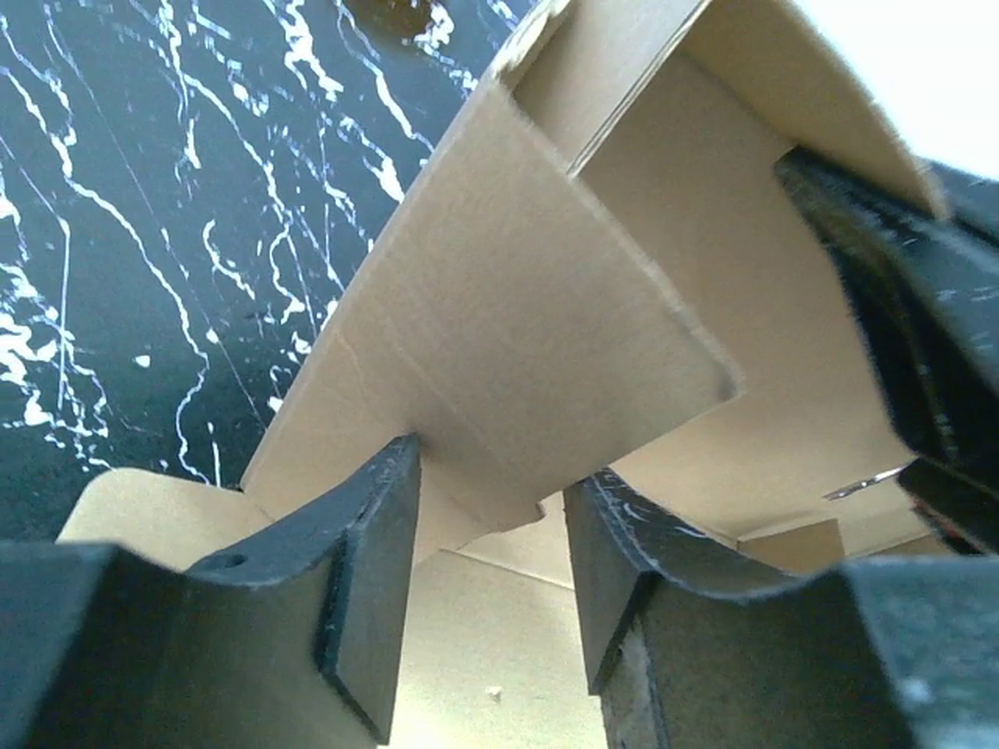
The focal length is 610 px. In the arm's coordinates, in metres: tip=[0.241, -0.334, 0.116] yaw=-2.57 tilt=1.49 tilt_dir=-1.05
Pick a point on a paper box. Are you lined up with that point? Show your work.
Paper box: at (531, 312)
Where the gripper would land if lowered straight down: (341, 570)
Gap right in the picture ≈ -0.024 m (measured parallel to the ground, though from here the point appears right of the landing spot)
Gap up in the picture ≈ -0.001 m
Picture right, in the arm's axes = (cos(yaw), sin(yaw)) = (cos(-2.57), sin(-2.57)) = (-0.841, -0.541)
Picture up, in the arm's axes = (-sin(yaw), cos(yaw)) = (0.541, -0.841)
Move = gap right * picture right + gap up * picture up = -0.024 * (-0.841, -0.541) + (-0.001) * (0.541, -0.841) = (0.020, 0.014) m
Target = tip + move = (0.241, -0.334) + (0.020, 0.014) = (0.261, -0.320) m
Length of the move = sqrt(0.020^2 + 0.014^2) = 0.024 m
Lined up (within 0.02 m)? 0.024 >= 0.02, so no
